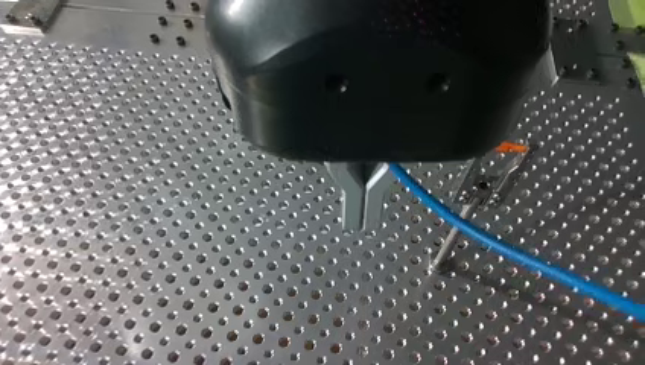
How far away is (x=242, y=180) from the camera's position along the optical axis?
0.43 m

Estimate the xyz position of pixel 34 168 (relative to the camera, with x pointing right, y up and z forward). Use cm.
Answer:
(-27.4, 2.7, 43.2)

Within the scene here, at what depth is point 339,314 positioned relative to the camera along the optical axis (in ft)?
1.21

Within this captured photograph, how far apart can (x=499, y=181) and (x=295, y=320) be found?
18.7cm

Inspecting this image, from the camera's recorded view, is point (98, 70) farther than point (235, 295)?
Yes

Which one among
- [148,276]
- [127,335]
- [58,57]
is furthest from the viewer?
[58,57]

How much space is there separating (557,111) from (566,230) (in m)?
0.14

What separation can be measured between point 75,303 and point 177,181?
13.1cm

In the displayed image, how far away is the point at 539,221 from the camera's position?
1.364 feet

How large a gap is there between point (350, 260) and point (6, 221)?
11.87 inches

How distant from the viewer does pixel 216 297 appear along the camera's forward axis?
37.3 cm

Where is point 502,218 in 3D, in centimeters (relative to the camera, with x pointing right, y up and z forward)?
(15.7, -1.9, 41.6)

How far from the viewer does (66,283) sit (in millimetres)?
375

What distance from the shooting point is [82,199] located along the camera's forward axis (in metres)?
0.42

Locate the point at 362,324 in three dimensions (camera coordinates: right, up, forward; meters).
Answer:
(0.028, -0.102, 0.368)

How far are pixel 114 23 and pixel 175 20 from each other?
0.228ft

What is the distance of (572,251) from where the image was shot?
0.40 meters

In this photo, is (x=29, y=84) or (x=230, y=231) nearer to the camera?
(x=230, y=231)

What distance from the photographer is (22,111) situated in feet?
1.53

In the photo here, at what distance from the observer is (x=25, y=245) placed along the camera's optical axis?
392 millimetres

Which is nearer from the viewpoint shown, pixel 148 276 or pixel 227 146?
pixel 148 276

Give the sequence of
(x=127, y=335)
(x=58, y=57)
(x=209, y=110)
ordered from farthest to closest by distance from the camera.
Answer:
(x=58, y=57) → (x=209, y=110) → (x=127, y=335)

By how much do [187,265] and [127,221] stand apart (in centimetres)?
7.2
